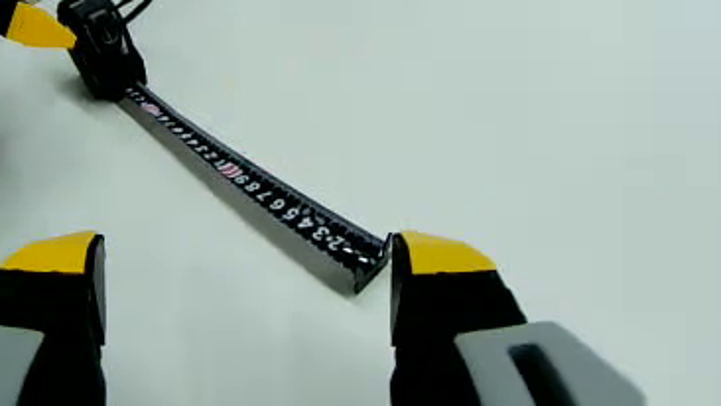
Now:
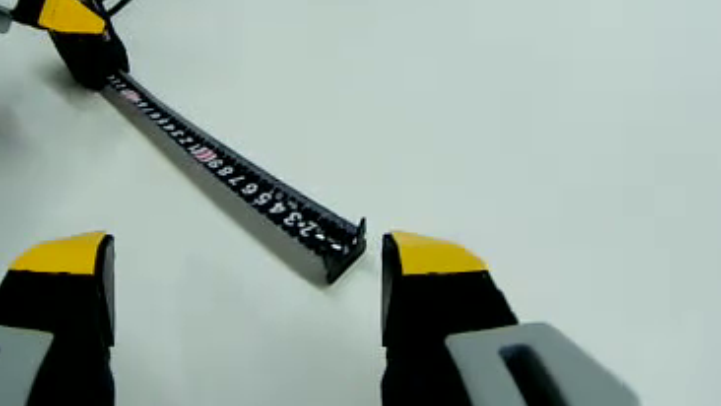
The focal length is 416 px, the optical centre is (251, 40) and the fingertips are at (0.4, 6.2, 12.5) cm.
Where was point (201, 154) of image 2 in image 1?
[227, 170]
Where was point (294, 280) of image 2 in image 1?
[320, 291]
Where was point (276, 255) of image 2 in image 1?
[304, 267]
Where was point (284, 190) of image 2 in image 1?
[311, 205]
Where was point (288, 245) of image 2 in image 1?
[316, 258]
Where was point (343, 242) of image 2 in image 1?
[369, 254]
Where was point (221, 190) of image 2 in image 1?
[249, 205]
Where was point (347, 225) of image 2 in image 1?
[374, 239]
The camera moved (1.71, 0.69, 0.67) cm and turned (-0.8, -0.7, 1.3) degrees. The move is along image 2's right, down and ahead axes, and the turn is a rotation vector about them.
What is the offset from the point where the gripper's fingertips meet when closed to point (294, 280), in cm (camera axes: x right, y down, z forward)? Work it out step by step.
Same point in image 1: (320, 291)
Lens distortion: too large to triangulate
Estimated depth: about 15.5 cm
Right of the camera: about 1.8 cm
Down from the camera: about 10.2 cm
Offset = (right, down, depth) - fingertips = (1.8, 10.2, 15.5) - (0.4, 6.2, 12.5) = (1.4, 4.0, 3.0) cm
Between the fingers? no
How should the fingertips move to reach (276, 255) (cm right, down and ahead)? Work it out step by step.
Same point in image 1: (304, 267)
Lens distortion: too large to triangulate
Estimated depth: about 16.9 cm
Right of the camera: about 1.1 cm
Down from the camera: about 9.6 cm
Offset = (right, down, depth) - fingertips = (1.1, 9.6, 16.9) - (0.4, 6.2, 12.5) = (0.7, 3.4, 4.4) cm
Between the fingers? no
